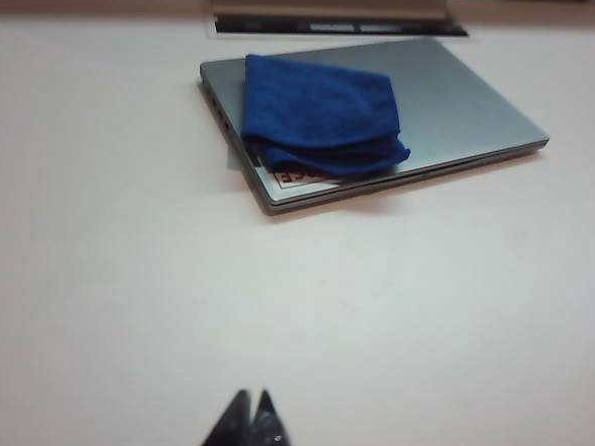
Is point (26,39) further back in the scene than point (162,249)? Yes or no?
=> Yes.
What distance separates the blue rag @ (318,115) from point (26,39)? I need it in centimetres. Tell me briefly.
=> Roughly 39 cm in a straight line.
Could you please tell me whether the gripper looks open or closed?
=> The gripper appears to be closed or nearly closed, as its dark tips are very near each other.
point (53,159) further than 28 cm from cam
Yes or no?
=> Yes.
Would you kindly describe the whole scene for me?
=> A closed silver-grey laptop rests on a plain white surface, with a folded blue cloth lying on top of it. The dark tips of a gripper show at the bottom edge, and part of another object is visible at the top edge.
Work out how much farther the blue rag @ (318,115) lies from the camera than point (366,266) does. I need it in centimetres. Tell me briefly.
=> The blue rag @ (318,115) is 6 cm farther back.
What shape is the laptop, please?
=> Flat and rectangular
